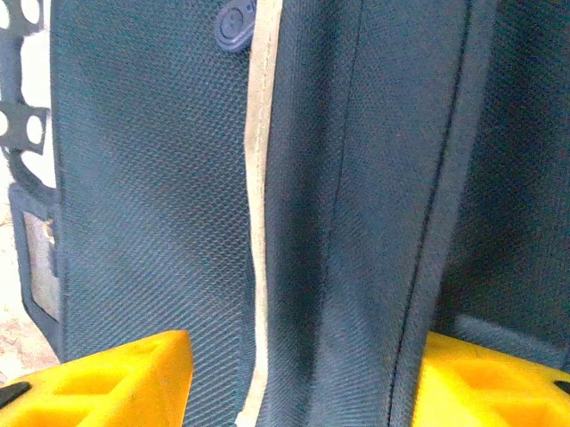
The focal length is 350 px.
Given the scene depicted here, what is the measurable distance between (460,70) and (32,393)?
9.5 centimetres

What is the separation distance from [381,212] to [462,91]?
1.14 inches

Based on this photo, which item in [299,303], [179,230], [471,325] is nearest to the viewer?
[471,325]

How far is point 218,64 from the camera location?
11.5 cm

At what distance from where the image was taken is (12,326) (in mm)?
472

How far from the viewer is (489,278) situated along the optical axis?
8.5 centimetres

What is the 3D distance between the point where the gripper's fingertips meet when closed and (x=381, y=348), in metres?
0.026

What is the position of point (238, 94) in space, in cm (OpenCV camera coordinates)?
(-1.6, -3.9, 11.5)

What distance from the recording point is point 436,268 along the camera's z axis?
66 millimetres

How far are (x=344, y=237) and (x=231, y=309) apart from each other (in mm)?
57

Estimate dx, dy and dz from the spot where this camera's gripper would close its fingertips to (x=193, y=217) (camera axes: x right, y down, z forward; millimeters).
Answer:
(-35, -34, 35)

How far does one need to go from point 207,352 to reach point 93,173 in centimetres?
9.2

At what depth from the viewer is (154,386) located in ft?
0.232

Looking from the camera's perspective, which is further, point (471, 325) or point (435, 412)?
point (471, 325)

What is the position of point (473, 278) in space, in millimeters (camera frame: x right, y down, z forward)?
(47, 16, 86)

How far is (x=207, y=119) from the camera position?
0.394 feet

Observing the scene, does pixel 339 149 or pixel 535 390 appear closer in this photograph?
pixel 535 390

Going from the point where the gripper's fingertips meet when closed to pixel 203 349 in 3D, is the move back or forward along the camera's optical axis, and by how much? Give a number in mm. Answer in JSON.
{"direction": "forward", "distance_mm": 39}

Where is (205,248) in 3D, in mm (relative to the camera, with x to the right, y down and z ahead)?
(-30, 13, 128)

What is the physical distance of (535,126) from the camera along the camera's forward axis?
0.078 m

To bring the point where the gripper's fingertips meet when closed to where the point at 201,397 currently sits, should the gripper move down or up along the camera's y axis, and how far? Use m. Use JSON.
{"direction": "down", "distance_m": 0.035}

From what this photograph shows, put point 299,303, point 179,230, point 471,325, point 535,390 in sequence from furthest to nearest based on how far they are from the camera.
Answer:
point 179,230 → point 299,303 → point 471,325 → point 535,390

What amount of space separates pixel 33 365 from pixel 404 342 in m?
0.531

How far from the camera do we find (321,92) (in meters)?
0.092

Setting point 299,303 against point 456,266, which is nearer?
point 456,266

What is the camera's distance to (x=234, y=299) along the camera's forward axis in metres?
0.126

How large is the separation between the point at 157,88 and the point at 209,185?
42mm
